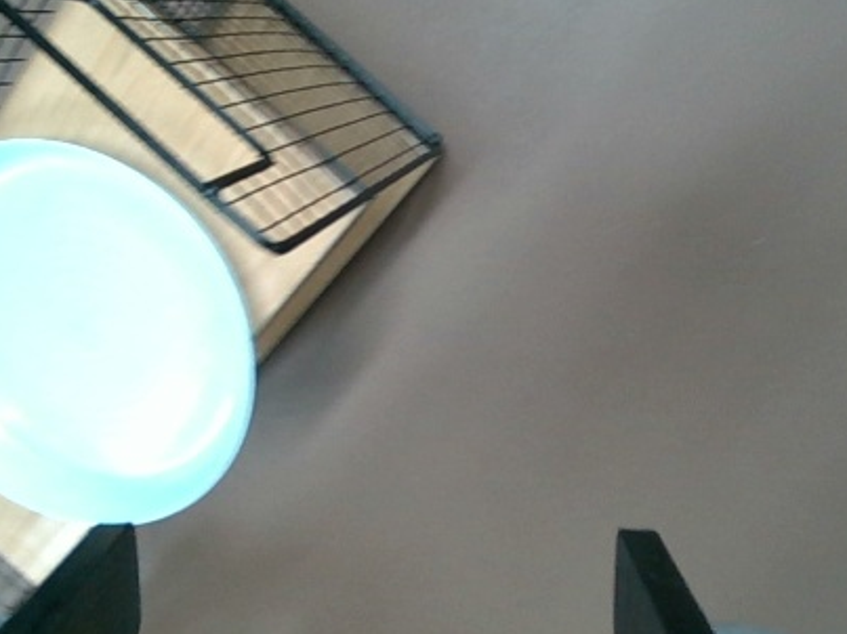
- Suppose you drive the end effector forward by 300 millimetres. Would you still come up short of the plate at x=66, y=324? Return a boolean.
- False
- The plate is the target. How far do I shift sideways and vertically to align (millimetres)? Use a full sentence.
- Lining the jaws up with the plate requires a translation of 161 millimetres to the left and 2 millimetres up.
